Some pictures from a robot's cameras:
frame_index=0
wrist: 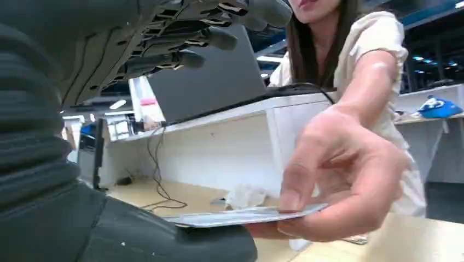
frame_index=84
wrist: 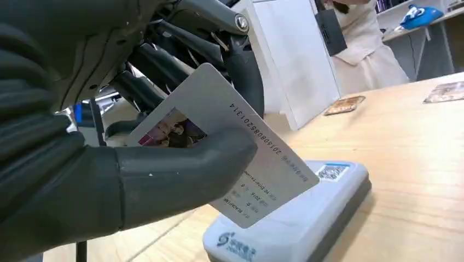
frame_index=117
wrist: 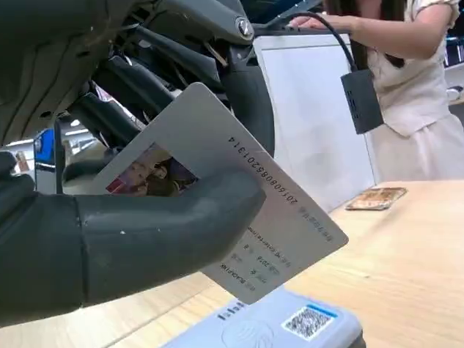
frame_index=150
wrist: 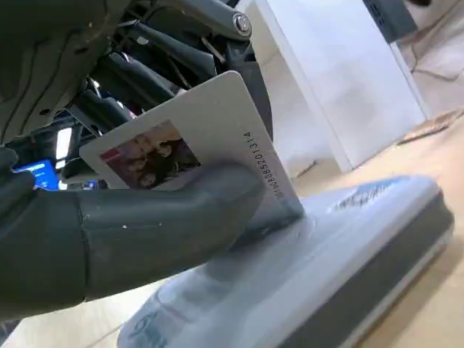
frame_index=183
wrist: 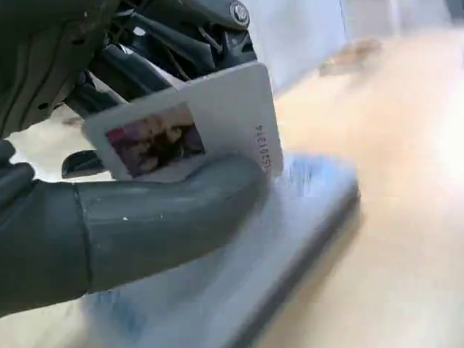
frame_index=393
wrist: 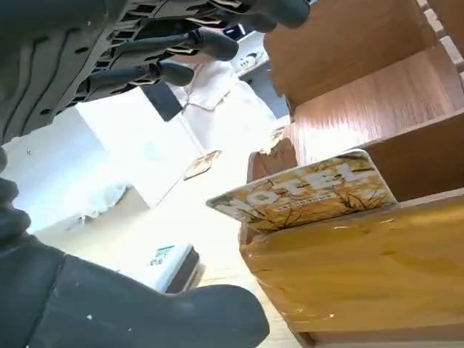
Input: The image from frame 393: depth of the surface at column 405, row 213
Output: 0.10 meters
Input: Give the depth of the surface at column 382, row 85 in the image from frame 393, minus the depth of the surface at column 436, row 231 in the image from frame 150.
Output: 0.10 meters
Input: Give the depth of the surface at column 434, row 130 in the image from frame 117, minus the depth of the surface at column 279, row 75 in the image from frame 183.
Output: 0.34 meters
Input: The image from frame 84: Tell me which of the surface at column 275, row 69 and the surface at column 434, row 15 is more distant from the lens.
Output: The surface at column 434, row 15
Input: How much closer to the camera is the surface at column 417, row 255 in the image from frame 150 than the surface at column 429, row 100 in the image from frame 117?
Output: 0.63 meters
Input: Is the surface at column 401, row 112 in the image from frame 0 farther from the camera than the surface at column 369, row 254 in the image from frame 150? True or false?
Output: True
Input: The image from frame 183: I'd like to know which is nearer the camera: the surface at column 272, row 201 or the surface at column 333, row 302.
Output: The surface at column 333, row 302
